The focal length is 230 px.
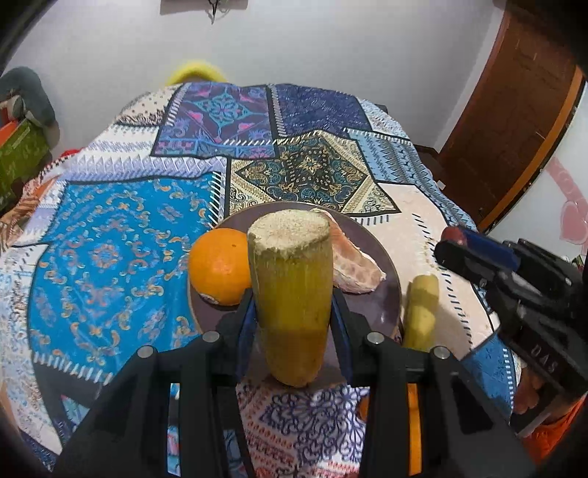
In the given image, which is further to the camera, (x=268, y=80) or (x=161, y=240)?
(x=268, y=80)

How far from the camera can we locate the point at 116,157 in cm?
24.3

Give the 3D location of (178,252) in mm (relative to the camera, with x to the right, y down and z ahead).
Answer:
(-109, 14, 192)

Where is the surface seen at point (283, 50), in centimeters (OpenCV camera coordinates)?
(-5.7, -94.0, 85.7)

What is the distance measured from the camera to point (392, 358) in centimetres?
6.2

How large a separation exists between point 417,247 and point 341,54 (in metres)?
1.227

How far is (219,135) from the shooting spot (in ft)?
1.076

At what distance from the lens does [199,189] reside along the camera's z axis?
0.829ft

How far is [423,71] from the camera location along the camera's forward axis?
1066 mm

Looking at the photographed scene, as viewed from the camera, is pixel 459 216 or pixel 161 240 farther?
pixel 459 216

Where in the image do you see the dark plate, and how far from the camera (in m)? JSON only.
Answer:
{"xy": [382, 309], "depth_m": 0.189}

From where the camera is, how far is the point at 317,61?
948 mm

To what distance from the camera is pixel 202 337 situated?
7.3 cm

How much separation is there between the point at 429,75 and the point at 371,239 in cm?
171.0

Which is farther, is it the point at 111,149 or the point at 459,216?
the point at 459,216

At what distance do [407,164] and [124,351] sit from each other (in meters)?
0.519

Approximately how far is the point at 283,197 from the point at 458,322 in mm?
274

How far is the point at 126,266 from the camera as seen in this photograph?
17.1 cm
